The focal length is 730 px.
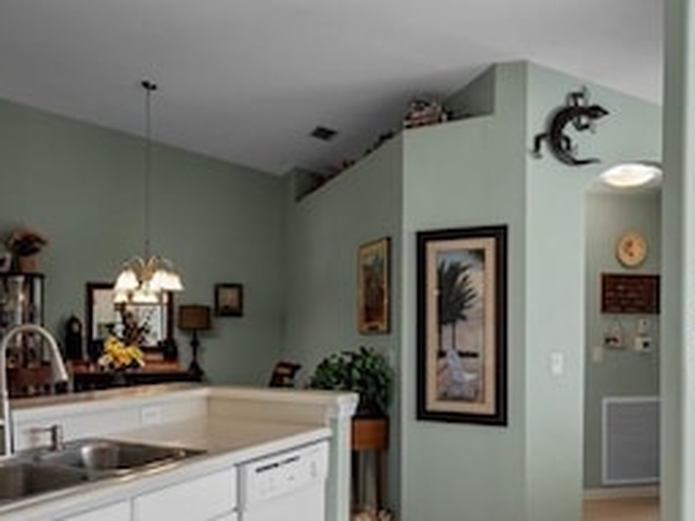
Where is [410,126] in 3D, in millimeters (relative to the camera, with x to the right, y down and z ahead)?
(363, -813, 4823)

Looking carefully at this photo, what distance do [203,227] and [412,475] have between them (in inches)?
136

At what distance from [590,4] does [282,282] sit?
441cm

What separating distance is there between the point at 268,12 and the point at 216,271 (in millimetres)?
3518

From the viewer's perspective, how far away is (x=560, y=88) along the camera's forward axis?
4595 mm

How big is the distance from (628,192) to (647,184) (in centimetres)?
56

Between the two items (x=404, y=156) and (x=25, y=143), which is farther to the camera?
(x=25, y=143)

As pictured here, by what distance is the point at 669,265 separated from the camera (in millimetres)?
3186

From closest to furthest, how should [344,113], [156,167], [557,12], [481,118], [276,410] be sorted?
[276,410] → [557,12] → [481,118] → [344,113] → [156,167]

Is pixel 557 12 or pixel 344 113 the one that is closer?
pixel 557 12

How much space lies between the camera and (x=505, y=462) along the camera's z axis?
4.28 meters

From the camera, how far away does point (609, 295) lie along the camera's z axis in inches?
234

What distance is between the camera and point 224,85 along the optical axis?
16.8 feet

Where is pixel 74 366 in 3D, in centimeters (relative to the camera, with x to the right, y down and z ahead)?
(-214, 84, 548)

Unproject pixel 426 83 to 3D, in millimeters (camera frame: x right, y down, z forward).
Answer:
(473, -1106, 4954)

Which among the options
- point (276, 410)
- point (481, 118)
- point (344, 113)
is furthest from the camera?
point (344, 113)

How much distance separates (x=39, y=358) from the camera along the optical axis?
5293 mm

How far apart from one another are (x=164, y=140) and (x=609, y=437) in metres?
4.53

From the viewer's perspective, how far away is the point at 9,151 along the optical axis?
5672mm

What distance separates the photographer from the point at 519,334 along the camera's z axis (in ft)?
14.2

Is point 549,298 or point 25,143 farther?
point 25,143

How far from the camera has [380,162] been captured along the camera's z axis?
5.20 metres

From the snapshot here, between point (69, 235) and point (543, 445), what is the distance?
4.06 metres
